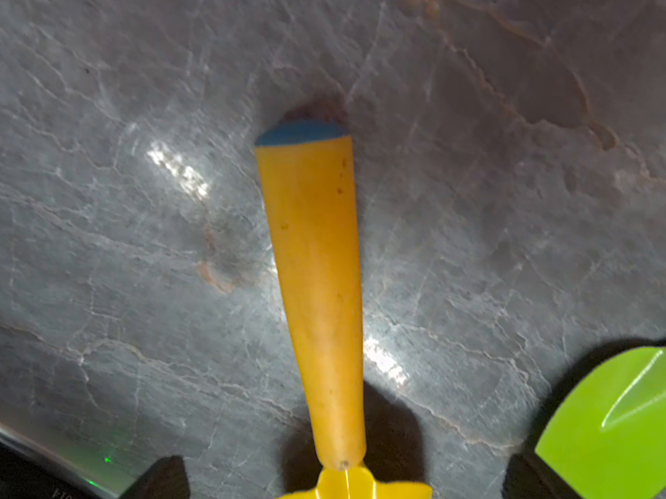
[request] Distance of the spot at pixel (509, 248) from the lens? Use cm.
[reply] Its depth is about 12.9cm.
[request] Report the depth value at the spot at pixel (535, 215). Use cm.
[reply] Close to 12.4cm.
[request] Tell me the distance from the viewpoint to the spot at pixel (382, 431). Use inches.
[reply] The camera is 6.5in from the spot at pixel (382, 431).
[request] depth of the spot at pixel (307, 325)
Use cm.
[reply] I'd say 10.9cm.
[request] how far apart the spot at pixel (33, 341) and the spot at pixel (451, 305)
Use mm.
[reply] Looks like 154mm.
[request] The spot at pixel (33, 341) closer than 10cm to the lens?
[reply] no
